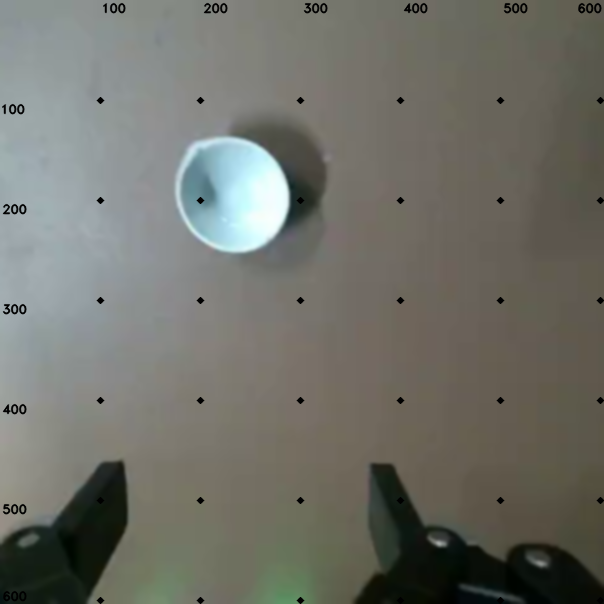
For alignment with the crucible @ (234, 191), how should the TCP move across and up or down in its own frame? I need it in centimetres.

Move 1.8 centimetres left and 10.5 centimetres up to align with the crucible @ (234, 191).

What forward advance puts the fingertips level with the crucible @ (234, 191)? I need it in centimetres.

Roughly 15.1 centimetres.

